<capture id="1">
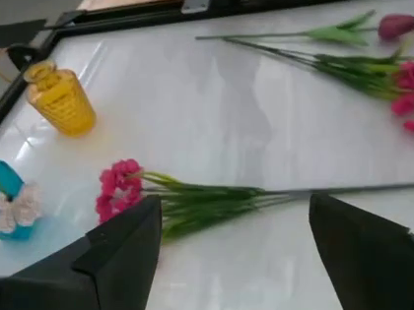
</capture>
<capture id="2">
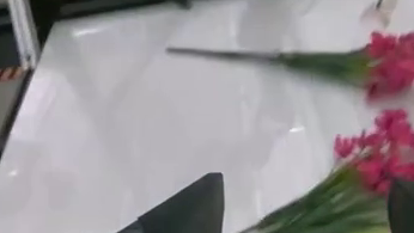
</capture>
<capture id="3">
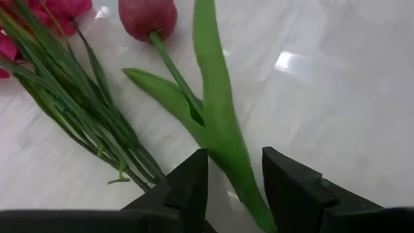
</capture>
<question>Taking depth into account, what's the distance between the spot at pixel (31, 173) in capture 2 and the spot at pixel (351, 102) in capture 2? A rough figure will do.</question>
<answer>371 millimeters.</answer>
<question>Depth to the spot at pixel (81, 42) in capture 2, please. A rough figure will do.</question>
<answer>635 millimeters.</answer>
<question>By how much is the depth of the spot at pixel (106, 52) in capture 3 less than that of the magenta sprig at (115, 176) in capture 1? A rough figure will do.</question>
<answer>223 millimeters.</answer>
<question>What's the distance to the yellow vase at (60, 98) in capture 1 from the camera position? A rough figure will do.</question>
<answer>436 millimeters.</answer>
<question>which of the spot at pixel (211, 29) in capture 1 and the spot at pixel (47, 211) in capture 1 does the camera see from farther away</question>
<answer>The spot at pixel (211, 29) in capture 1.</answer>
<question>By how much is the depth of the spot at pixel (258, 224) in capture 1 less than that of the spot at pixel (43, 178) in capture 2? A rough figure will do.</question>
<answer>126 millimeters.</answer>
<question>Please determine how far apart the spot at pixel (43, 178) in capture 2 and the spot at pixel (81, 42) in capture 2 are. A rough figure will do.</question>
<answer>255 millimeters.</answer>
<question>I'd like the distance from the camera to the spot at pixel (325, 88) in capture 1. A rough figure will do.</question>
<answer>434 millimeters.</answer>
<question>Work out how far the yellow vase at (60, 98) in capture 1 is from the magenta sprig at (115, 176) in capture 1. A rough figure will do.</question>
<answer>150 millimeters.</answer>
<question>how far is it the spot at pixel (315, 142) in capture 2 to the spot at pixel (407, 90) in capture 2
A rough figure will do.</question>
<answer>137 millimeters.</answer>
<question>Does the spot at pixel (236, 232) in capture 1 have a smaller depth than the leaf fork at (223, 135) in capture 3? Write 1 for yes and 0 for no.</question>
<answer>0</answer>
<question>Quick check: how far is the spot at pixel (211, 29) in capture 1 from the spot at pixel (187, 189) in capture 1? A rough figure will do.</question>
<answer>362 millimeters.</answer>
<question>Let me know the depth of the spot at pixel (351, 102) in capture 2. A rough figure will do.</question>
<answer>438 millimeters.</answer>
